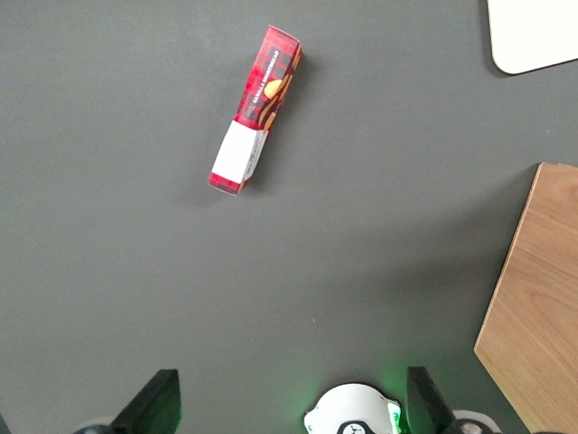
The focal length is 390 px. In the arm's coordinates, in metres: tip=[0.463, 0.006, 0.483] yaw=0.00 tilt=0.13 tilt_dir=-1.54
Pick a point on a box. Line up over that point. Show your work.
Box: pixel (279, 54)
Spot straight below the gripper: (308, 191)
Error right in the image ≈ -0.031 m
Error up in the image ≈ 0.183 m
Image right, in the arm's axes = (cos(yaw), sin(yaw)) = (cos(0.00), sin(0.00)) = (1.000, 0.000)
Image up, in the arm's axes = (-sin(yaw), cos(yaw)) = (0.000, 1.000)
Move = error right · image right + error up · image up = -0.031 · (1.000, 0.000) + 0.183 · (0.000, 1.000) = (-0.031, 0.183) m
New position = tip + move = (0.463, 0.006) + (-0.031, 0.183) = (0.432, 0.189) m
Distance to move = √((-0.031)² + 0.183²) = 0.186 m
Already lined up (within 0.02 m)? 0.186 ≥ 0.02, so no
